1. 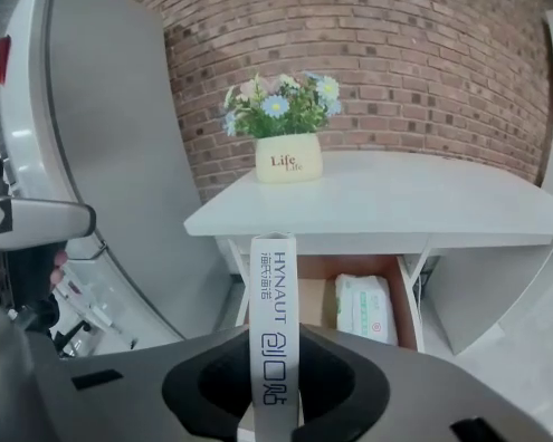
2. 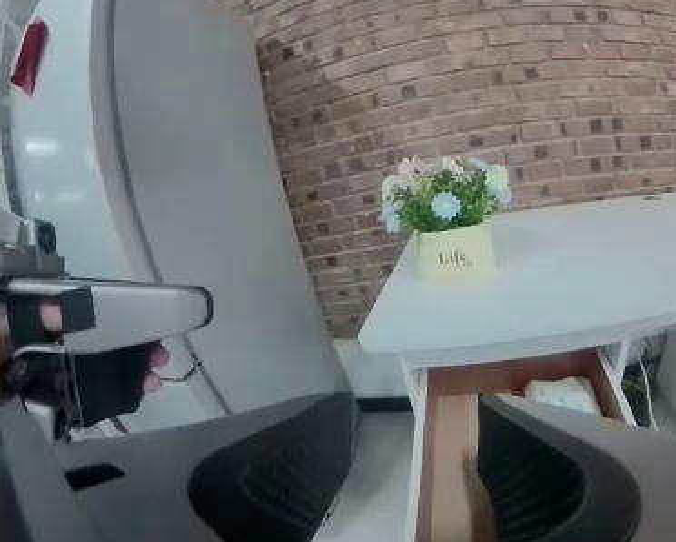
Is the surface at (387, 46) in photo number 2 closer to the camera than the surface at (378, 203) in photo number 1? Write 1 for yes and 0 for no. 0
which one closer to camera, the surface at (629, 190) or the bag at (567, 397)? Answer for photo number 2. bag at (567, 397)
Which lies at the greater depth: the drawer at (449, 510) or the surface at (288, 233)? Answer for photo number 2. surface at (288, 233)
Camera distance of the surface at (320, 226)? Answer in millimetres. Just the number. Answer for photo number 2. 931
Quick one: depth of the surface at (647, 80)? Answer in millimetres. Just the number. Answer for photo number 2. 367
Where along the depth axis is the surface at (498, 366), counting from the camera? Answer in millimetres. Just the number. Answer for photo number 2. 377
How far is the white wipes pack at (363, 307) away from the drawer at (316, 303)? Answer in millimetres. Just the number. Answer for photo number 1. 107
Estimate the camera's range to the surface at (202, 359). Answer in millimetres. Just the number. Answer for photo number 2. 511
